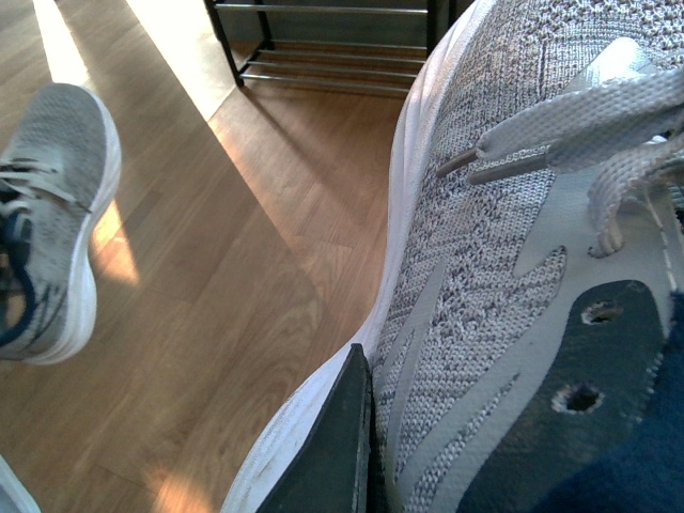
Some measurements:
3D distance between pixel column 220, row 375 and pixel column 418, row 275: 59 centimeters.
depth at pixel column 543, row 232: 9 centimeters.
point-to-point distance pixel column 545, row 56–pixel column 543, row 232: 5 centimeters.
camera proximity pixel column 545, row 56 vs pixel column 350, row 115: Pixel column 545, row 56.
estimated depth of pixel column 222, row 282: 71 centimeters.
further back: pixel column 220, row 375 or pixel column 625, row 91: Pixel column 220, row 375.
